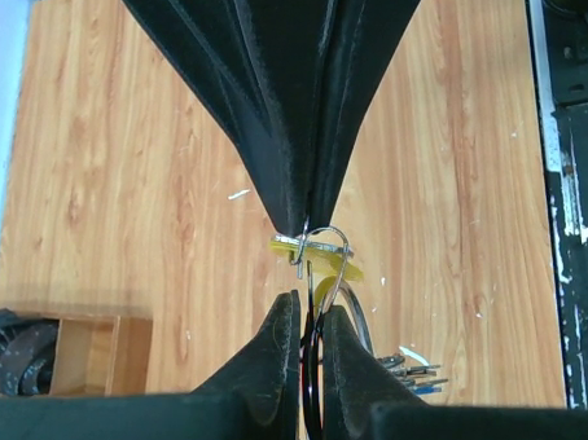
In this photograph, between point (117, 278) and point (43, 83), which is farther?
point (43, 83)

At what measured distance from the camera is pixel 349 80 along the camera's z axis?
0.100 meters

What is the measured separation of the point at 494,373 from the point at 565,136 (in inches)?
7.73

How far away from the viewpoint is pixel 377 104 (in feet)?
1.595

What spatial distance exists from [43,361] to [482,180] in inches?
18.58

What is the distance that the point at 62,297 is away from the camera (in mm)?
636

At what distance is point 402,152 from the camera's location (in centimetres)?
46.1

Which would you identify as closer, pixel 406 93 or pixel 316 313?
pixel 316 313

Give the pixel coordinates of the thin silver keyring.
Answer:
(345,255)

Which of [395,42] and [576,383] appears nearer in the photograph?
[395,42]

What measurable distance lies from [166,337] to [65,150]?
32.1 centimetres

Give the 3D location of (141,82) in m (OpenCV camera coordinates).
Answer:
(-0.193, -0.174, 0.659)

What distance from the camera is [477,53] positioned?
45.0 centimetres

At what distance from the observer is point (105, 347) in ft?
1.889

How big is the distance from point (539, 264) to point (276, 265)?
0.779ft

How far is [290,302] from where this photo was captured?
0.439ft

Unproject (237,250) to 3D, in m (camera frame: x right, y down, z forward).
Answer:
(-0.057, 0.032, 0.524)

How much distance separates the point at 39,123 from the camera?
746mm
